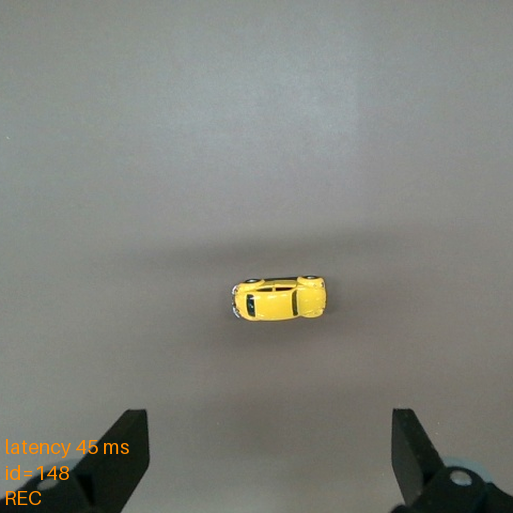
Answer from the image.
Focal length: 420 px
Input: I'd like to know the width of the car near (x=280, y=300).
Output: Maybe 47 millimeters.
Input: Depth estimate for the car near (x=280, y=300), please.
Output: 462 millimeters.
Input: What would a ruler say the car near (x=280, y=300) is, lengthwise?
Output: I'd say 109 millimeters.
